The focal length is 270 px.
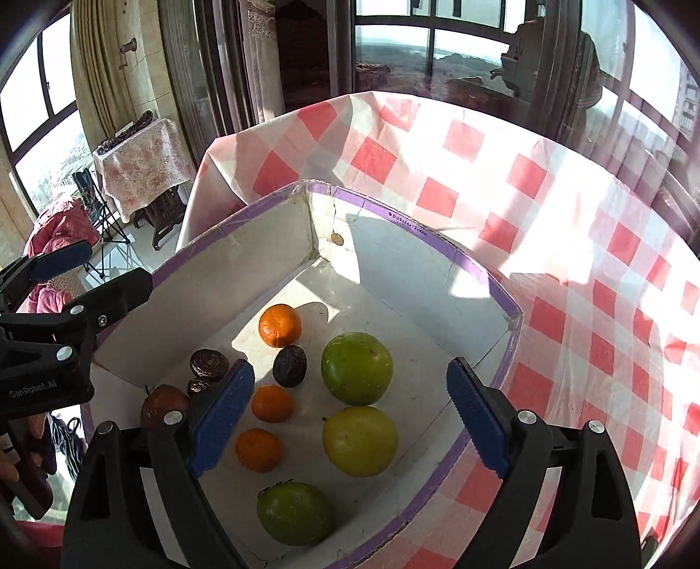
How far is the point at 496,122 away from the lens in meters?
0.300

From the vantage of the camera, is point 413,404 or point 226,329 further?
point 226,329

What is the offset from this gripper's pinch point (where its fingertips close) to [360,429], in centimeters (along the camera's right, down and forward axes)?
(0.5, 6.3, 4.8)

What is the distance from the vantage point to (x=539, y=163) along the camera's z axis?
297mm

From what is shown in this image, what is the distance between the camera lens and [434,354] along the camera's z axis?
0.871 ft

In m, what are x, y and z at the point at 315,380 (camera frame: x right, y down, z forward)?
(-0.036, 0.089, 0.257)

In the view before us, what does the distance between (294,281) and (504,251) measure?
306mm

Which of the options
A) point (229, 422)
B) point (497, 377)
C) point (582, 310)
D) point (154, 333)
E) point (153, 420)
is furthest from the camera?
point (582, 310)

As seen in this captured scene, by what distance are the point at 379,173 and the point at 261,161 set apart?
17.3cm

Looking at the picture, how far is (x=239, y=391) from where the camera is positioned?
0.310ft

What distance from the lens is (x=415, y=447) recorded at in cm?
21.2

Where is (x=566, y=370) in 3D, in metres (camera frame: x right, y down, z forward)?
(0.263, 0.096, 0.241)

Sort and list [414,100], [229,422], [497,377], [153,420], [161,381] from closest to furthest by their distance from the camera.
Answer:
[229,422] → [497,377] → [153,420] → [161,381] → [414,100]

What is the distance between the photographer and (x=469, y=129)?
1.074ft

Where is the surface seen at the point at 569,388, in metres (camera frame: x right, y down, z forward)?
(0.258, 0.116, 0.226)

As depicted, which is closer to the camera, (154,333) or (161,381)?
(154,333)

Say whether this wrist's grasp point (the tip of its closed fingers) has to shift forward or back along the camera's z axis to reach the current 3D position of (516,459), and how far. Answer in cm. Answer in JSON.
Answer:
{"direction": "back", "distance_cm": 7.8}

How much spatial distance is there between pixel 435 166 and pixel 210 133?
147.7 cm

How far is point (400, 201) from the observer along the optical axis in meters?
0.373

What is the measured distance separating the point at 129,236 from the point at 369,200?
2.240 m

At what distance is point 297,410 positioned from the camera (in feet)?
0.783

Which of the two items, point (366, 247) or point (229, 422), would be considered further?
point (366, 247)

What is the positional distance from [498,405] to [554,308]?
0.320 m

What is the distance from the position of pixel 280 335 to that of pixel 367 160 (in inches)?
10.47

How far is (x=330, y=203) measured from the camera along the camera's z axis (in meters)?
0.263

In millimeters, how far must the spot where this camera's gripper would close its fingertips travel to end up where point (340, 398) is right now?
101

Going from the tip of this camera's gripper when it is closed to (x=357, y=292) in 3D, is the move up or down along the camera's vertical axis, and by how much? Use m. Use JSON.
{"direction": "up", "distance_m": 0.035}
